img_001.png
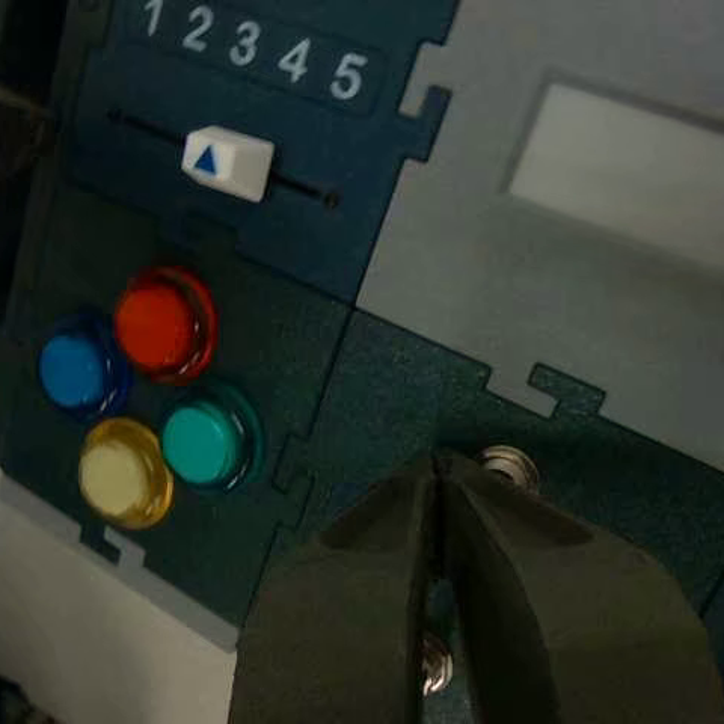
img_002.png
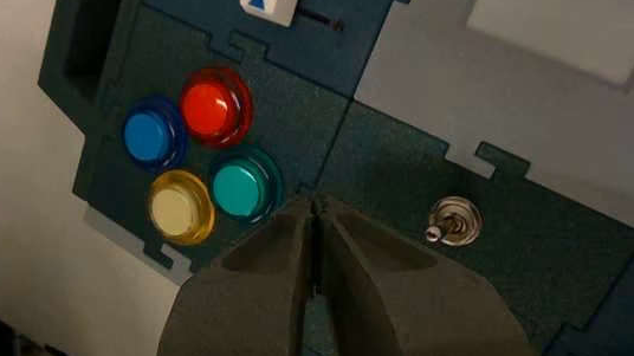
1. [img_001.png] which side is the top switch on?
Left.
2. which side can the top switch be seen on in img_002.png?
Right.
